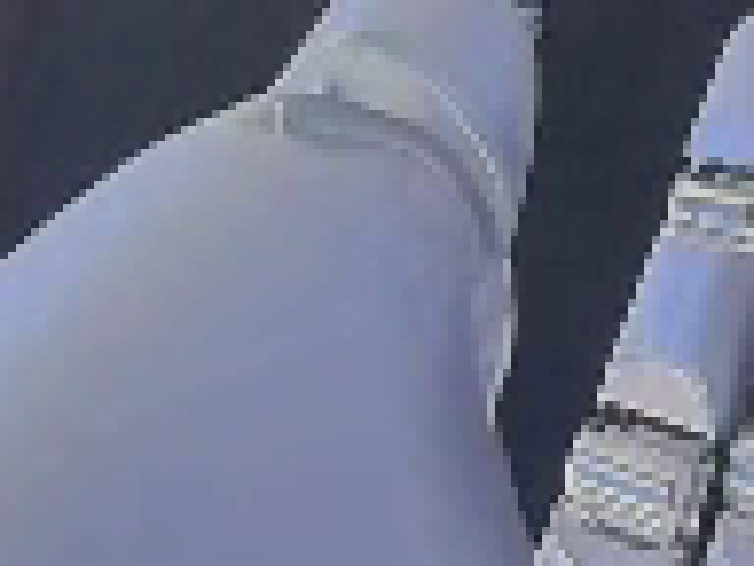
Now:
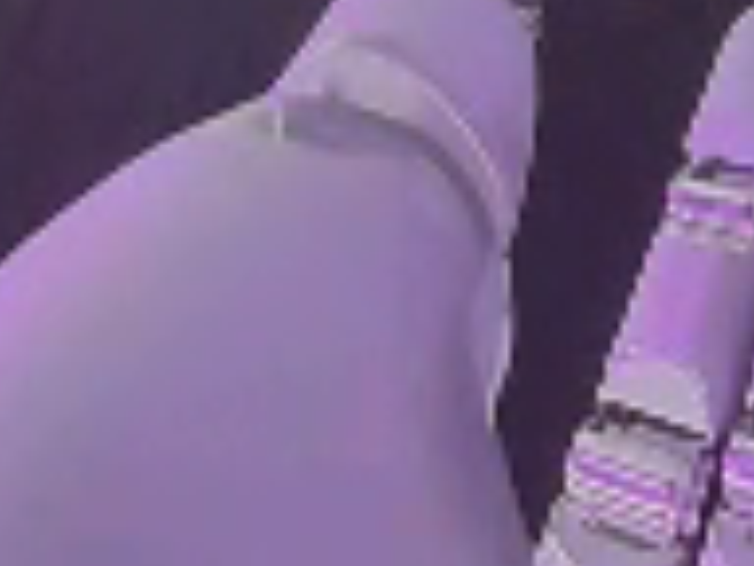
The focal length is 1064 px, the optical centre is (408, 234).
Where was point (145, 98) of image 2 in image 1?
[162, 68]
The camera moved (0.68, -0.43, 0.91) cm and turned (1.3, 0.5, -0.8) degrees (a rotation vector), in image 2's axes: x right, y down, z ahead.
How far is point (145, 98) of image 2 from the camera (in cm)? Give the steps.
Same point in image 1: (162, 68)
Lens distortion: too large to triangulate
Depth ≈ 97.6 cm
